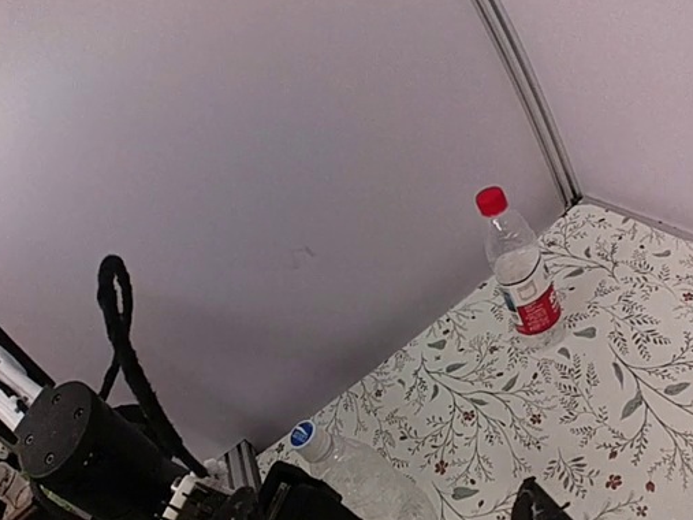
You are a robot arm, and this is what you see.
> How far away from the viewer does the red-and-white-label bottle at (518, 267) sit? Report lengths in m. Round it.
~0.50m
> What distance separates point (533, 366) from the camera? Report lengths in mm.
~547mm
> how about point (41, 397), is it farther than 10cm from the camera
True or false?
true
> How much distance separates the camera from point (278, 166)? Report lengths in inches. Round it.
~25in
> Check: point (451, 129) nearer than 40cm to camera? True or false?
false
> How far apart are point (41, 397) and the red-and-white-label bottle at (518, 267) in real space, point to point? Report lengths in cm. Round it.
~46cm
